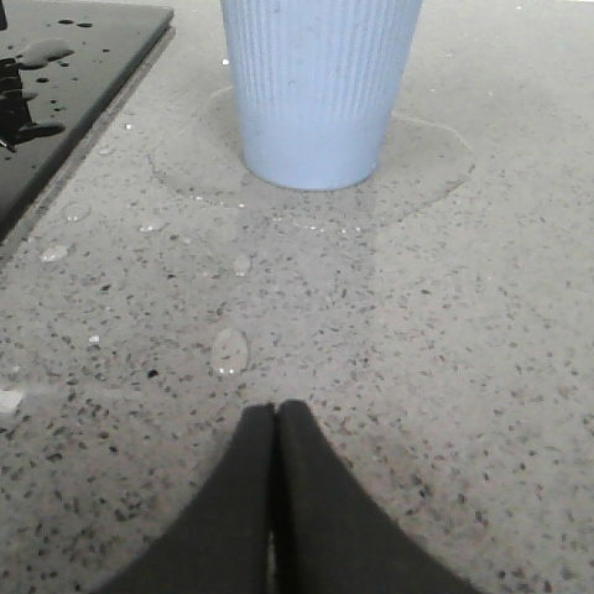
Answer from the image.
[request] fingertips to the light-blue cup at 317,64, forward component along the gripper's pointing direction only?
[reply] 117 millimeters
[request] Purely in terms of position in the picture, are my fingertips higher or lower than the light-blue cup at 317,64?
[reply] lower
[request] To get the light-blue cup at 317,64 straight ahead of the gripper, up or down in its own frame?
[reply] up
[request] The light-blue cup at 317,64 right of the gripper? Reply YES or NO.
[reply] YES
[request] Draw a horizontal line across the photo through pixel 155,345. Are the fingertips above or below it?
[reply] below
